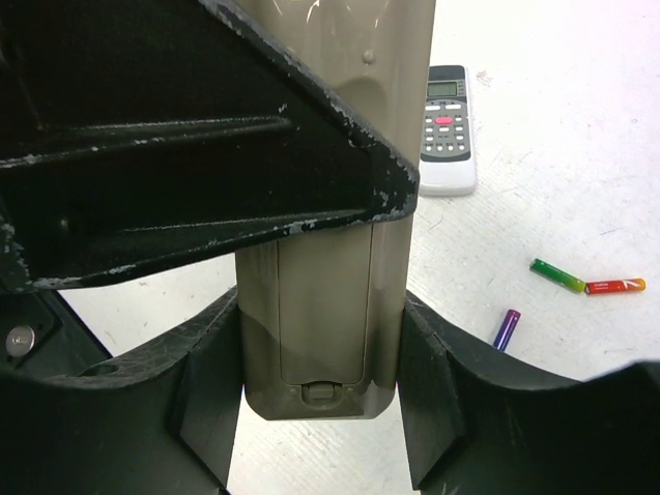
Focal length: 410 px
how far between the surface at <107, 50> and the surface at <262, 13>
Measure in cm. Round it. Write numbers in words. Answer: three centimetres
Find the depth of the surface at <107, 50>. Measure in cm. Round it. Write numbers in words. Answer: seven centimetres
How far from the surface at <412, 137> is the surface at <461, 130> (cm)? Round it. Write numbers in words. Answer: thirty centimetres
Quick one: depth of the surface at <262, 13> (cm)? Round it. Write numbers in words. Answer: nine centimetres
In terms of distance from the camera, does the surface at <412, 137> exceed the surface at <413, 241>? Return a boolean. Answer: false
